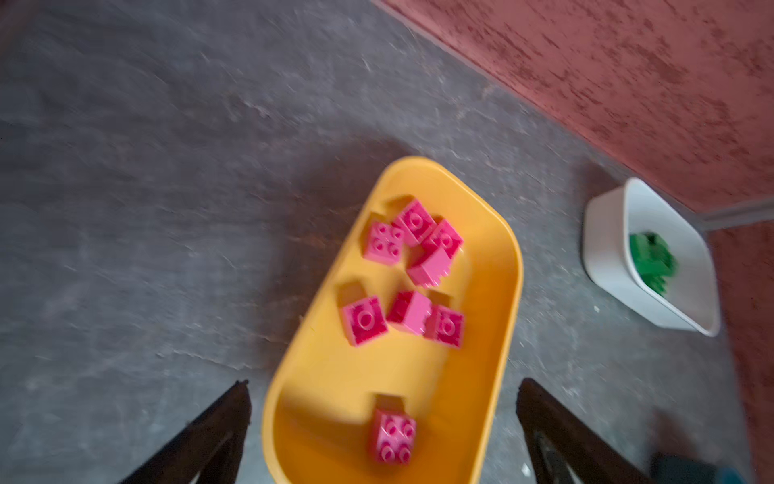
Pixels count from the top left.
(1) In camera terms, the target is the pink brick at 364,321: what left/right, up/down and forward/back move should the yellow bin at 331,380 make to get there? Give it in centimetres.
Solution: right: 3 centimetres / up: 4 centimetres / forward: 0 centimetres
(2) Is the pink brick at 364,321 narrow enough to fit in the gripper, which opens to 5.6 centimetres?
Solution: yes
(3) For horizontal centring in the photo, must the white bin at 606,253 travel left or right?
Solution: left
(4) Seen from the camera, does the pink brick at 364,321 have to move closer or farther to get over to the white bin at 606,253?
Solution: farther
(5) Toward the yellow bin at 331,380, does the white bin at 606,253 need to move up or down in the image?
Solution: down
